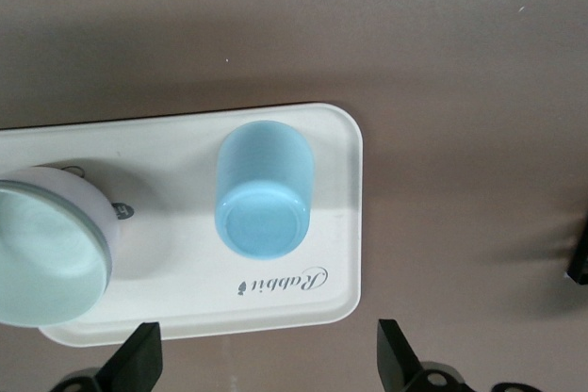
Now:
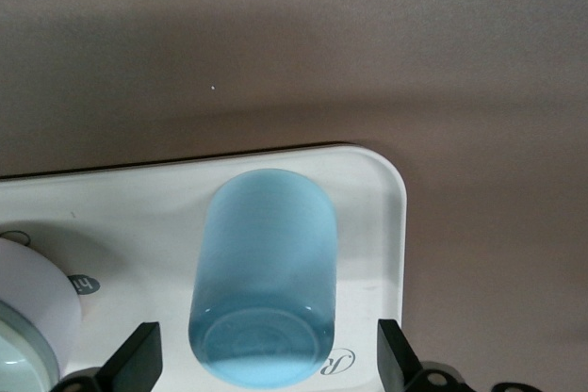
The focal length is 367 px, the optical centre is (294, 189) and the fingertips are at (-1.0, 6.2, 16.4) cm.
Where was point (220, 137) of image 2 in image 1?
[230, 96]
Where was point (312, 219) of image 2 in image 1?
[295, 152]
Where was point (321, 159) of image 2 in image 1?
[302, 114]
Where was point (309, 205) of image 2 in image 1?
[294, 143]
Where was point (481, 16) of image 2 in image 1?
[411, 15]
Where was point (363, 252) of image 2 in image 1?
[332, 187]
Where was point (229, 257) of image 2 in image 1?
[241, 168]
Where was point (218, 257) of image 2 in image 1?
[232, 170]
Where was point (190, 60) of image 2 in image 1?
[212, 40]
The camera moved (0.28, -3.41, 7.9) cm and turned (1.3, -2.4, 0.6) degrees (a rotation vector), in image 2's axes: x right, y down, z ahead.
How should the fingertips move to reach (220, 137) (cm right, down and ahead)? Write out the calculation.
In image 1: (230, 96)
Lens distortion: small
Corrected for the turn = (230, 96) rotated by (-1.3, 2.4, -0.6) degrees = (245, 106)
Parallax in y = 106 − 137 = -31 px
Pixels from centre = 106 − 189 = -83 px
Depth = (focal length × move down − pixels from centre × move ahead) ÷ parallax = (367 × (-3.41) − (-83) × 7.9) ÷ (-31) = (-1251.47 − (-655.7)) ÷ (-31) = -595.77 ÷ (-31) = 19.2 cm
Right of the camera = (x − centre x) × depth ÷ focal length = (220 − 294) × 19.2 ÷ 367 = -3.9 cm
Down from the camera = (y − centre y) × depth ÷ focal length = (137 − 189) × 19.2 ÷ 367 = -2.7 cm
Offset = (right, down, depth) − fingertips = (-3.9, -2.7, 19.2) − (-1.0, 6.2, 16.4) = (-2.9, -8.9, 2.8) cm
Between the fingers? no
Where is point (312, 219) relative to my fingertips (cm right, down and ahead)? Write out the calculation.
In image 1: (295, 152)
Lens distortion: small
Corrected for the turn = (295, 152) rotated by (-1.3, 2.4, -0.6) degrees = (310, 160)
Parallax in y = 160 − 219 = -59 px
Pixels from centre = 160 − 189 = -29 px
Depth = (focal length × move down − pixels from centre × move ahead) ÷ parallax = (367 × (-3.41) − (-29) × 7.9) ÷ (-59) = (-1251.47 − (-229.1)) ÷ (-59) = -1022.37 ÷ (-59) = 17.3 cm
Right of the camera = (x − centre x) × depth ÷ focal length = (312 − 294) × 17.3 ÷ 367 = 0.8 cm
Down from the camera = (y − centre y) × depth ÷ focal length = (219 − 189) × 17.3 ÷ 367 = 1.4 cm
Offset = (right, down, depth) − fingertips = (0.8, 1.4, 17.3) − (-1.0, 6.2, 16.4) = (1.8, -4.8, 0.9) cm
Between the fingers? no
